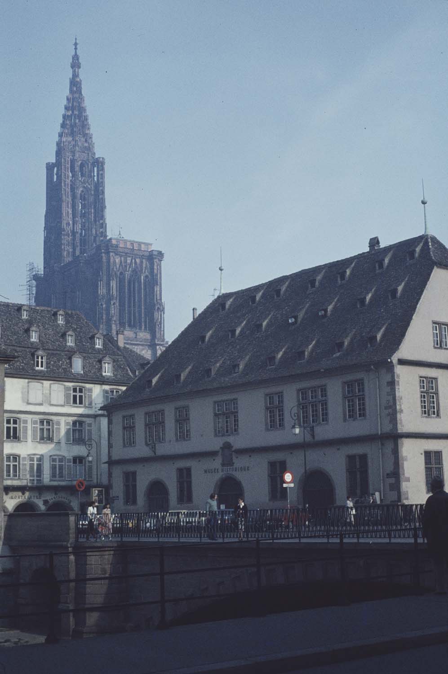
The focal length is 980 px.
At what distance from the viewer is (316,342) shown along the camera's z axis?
46.2m

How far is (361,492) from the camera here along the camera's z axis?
1622 inches

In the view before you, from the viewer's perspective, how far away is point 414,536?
52.5 feet

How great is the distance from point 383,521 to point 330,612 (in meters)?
16.4

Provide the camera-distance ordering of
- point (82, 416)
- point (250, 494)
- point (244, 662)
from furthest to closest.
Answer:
1. point (82, 416)
2. point (250, 494)
3. point (244, 662)

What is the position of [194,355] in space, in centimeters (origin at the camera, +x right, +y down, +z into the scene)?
(-163, 101, 5438)

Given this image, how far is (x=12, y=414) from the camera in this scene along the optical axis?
6225 cm

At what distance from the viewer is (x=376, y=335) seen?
42.8m

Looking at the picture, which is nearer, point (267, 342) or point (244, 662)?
point (244, 662)

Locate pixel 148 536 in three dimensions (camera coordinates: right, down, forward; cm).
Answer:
(-278, 730, 3572)

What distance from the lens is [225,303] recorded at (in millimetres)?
57000

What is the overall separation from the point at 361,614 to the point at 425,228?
36.4 meters

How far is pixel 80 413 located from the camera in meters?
65.6

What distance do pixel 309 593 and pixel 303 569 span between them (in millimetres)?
6677

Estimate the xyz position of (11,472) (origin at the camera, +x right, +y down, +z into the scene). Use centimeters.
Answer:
(-1342, 851, 6156)

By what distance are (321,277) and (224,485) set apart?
1195 centimetres

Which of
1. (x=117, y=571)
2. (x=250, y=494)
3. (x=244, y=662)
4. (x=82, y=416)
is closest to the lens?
(x=244, y=662)

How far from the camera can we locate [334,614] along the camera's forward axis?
42.6 ft

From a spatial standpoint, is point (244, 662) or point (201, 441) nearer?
point (244, 662)

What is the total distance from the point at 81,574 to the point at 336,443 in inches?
495

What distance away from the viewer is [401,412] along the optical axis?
40.5 metres

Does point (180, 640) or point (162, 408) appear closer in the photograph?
point (180, 640)

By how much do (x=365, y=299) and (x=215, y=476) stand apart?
11.5 meters
